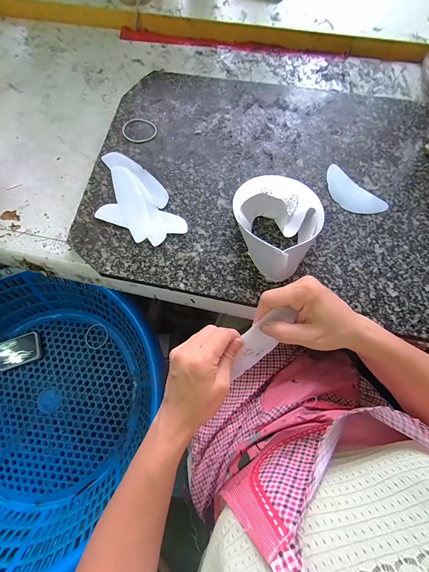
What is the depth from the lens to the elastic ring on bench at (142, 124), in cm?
44.0
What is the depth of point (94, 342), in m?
0.630
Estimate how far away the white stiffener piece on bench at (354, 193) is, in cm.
39.3
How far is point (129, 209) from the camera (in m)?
0.400
